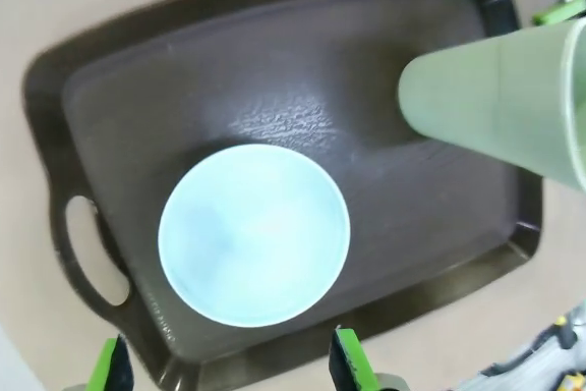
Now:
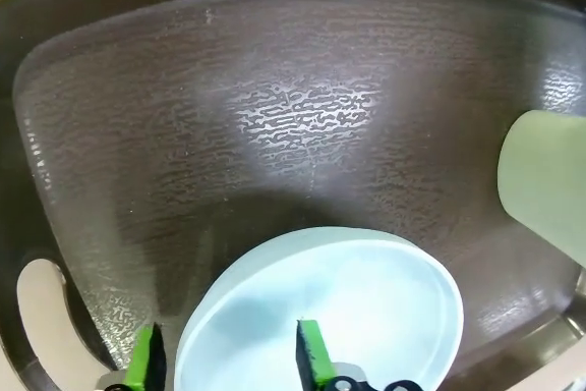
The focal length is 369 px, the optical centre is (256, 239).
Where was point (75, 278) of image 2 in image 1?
[103, 210]
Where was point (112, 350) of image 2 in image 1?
[128, 263]
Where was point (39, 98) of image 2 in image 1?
[77, 101]
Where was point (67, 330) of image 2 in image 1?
[97, 249]
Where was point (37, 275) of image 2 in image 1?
[78, 209]
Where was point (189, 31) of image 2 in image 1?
[160, 55]
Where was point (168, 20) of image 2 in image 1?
[147, 51]
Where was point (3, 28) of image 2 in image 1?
[54, 62]
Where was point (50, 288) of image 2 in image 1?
[87, 219]
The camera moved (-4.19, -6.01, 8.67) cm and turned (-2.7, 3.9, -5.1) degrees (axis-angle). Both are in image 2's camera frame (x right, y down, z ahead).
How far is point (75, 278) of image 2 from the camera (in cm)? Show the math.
Match in image 1: (103, 210)
Lens distortion: too large to triangulate
Estimated depth ≈ 15.2 cm
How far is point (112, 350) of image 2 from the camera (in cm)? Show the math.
Match in image 1: (128, 263)
Lens distortion: too large to triangulate
Estimated depth ≈ 17.1 cm
